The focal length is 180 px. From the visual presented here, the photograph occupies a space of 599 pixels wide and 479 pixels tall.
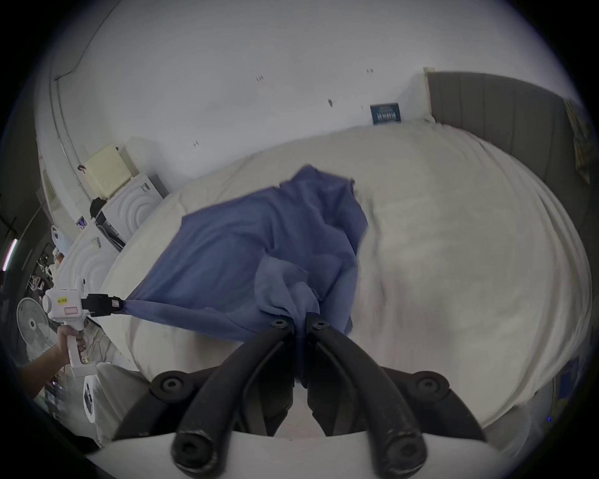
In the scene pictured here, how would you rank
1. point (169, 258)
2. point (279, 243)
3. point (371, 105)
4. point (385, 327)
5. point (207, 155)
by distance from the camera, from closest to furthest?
point (385, 327) → point (279, 243) → point (169, 258) → point (371, 105) → point (207, 155)

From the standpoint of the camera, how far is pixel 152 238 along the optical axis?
0.640m

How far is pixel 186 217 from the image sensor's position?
58.4cm

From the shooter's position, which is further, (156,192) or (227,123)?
(156,192)

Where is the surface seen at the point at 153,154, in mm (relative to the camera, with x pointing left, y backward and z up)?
(1319, -1121, 772)

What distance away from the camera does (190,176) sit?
1274 mm

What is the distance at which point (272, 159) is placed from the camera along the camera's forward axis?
77.5 cm

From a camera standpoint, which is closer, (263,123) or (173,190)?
(263,123)

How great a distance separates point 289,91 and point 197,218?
86.9 cm

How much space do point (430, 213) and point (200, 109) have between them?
1380 mm

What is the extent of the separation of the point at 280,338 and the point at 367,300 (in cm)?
16.8

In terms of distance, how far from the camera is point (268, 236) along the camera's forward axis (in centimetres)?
34.0

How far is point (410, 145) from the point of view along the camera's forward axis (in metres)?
0.460

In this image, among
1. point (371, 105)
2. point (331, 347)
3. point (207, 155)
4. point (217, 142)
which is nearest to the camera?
point (331, 347)

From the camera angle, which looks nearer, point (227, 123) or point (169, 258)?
point (169, 258)

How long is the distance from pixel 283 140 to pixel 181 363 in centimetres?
116.9

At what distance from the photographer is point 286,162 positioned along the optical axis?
67.4cm

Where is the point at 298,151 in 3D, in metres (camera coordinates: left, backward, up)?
(0.004, -0.750, 0.408)

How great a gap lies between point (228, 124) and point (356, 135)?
823mm

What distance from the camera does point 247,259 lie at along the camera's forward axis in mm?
318

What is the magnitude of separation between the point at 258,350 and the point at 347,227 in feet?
0.773

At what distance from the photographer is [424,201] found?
28.5cm

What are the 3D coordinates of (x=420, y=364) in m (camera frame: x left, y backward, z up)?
(-0.133, -0.133, -0.137)
